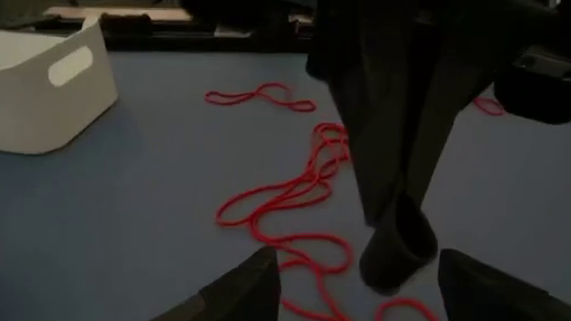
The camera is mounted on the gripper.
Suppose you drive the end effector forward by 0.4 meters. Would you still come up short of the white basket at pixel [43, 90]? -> no
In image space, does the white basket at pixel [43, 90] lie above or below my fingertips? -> above
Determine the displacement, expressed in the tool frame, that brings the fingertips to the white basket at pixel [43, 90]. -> left by 0.251 meters / up by 0.043 meters / forward by 0.217 meters
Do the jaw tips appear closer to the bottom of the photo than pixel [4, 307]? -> no
